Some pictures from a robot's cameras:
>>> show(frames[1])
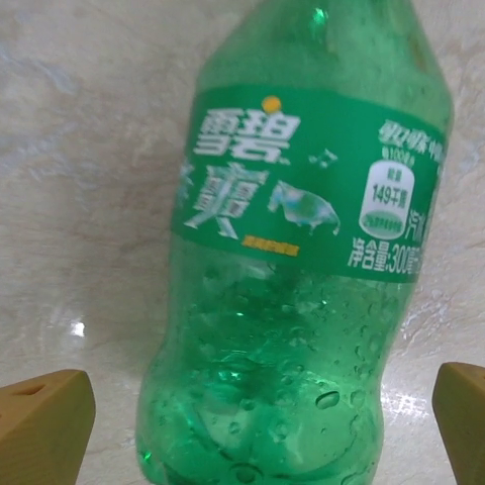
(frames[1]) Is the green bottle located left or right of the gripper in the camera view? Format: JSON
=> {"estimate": "right"}
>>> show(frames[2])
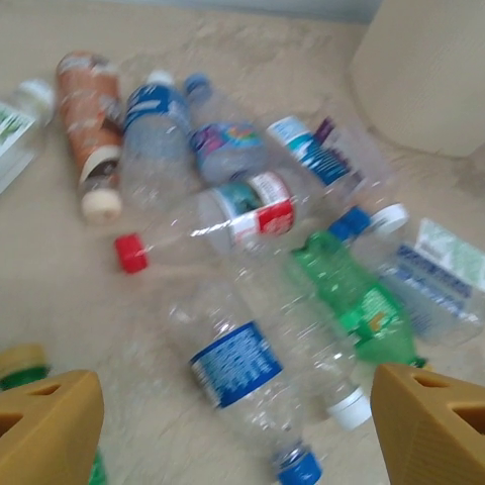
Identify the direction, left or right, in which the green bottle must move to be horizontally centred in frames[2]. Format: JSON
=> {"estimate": "right"}
